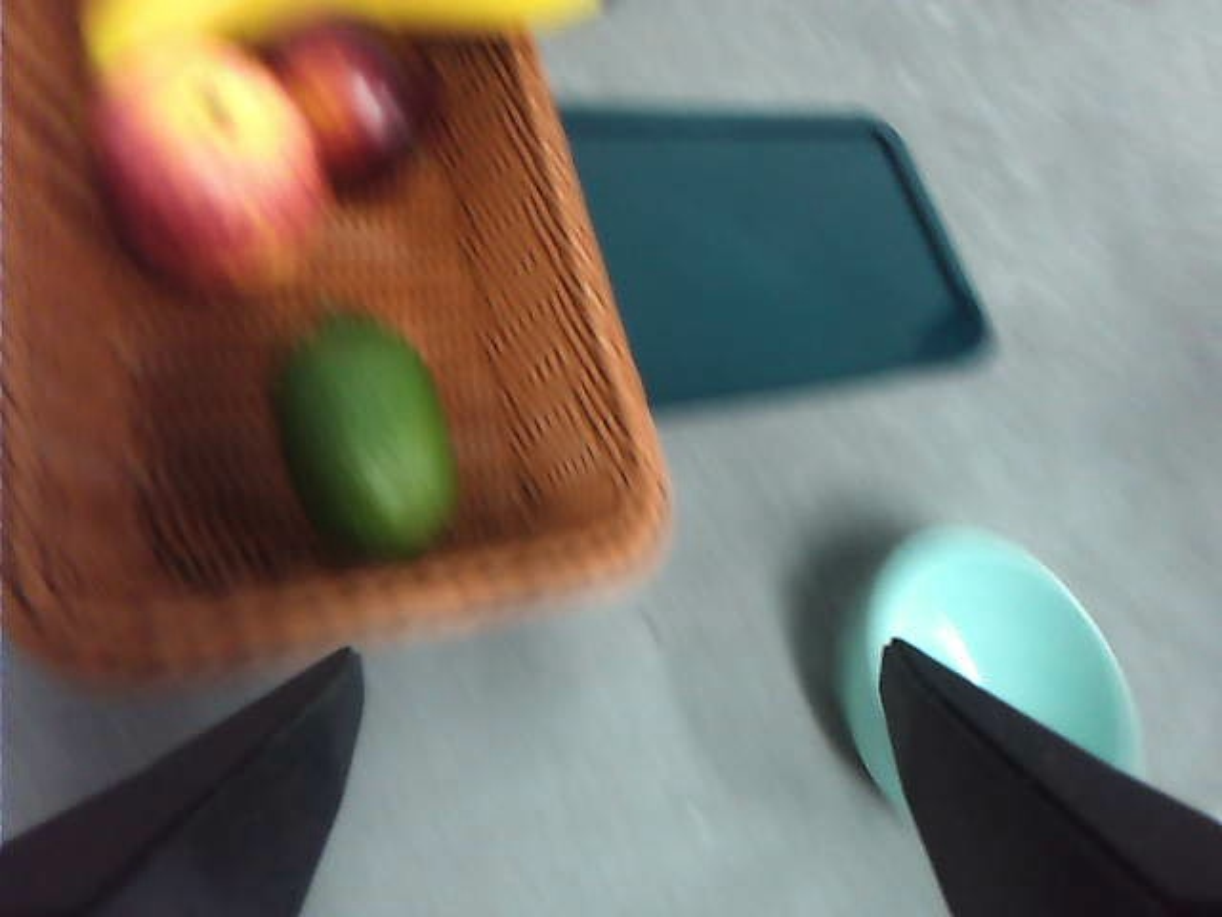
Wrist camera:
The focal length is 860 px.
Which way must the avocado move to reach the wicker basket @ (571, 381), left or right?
right
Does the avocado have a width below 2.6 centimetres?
no
